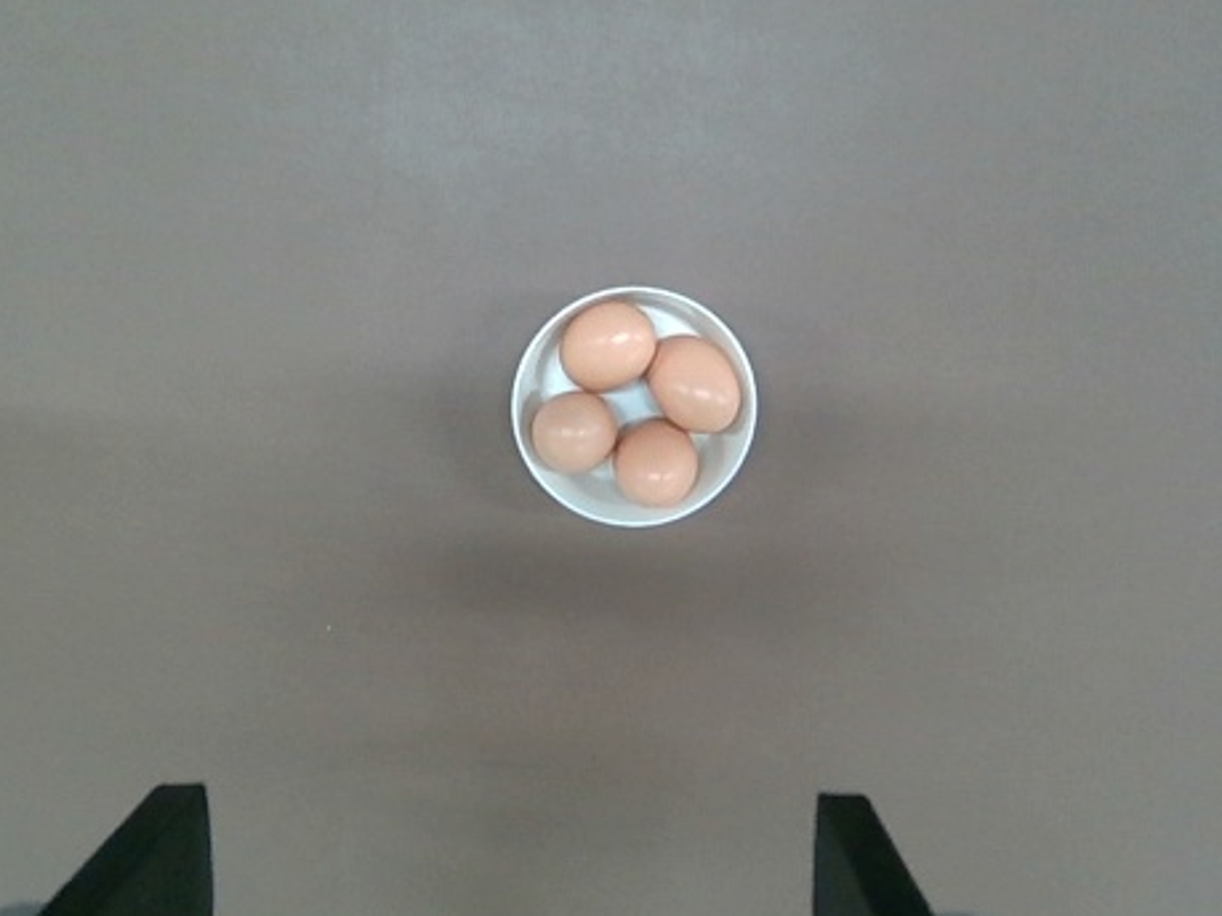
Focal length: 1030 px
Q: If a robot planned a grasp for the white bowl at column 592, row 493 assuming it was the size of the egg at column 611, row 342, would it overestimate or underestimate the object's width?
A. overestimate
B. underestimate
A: B.
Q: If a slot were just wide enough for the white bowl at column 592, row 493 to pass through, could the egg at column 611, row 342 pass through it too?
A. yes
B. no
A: A.
